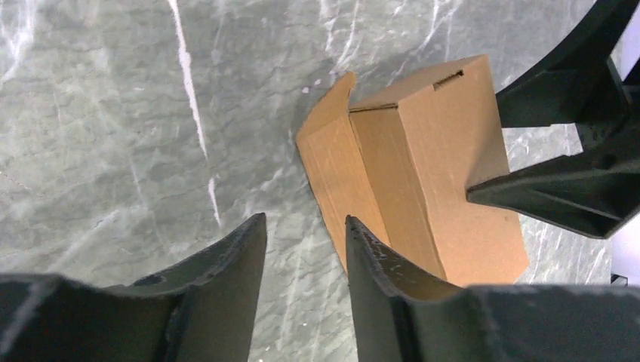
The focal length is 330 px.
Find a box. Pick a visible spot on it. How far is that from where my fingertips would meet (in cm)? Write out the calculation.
Where the fingertips would meet: at (305, 221), depth ~ 14.9 cm
Box: at (396, 151), depth ~ 19.9 cm
Ahead = object depth - fingertip depth = 19.9 - 14.9 = 5.0 cm
Right of the fingertips ~ 5.3 cm
Down from the fingertips ~ -3.7 cm
Straight-line distance = sqrt(ahead**2 + right**2 + down**2) = sqrt(5.0**2 + 5.3**2 + (-3.7)**2) = 8.2 cm
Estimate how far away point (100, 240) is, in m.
0.157
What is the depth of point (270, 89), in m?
0.195
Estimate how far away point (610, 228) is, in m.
0.189
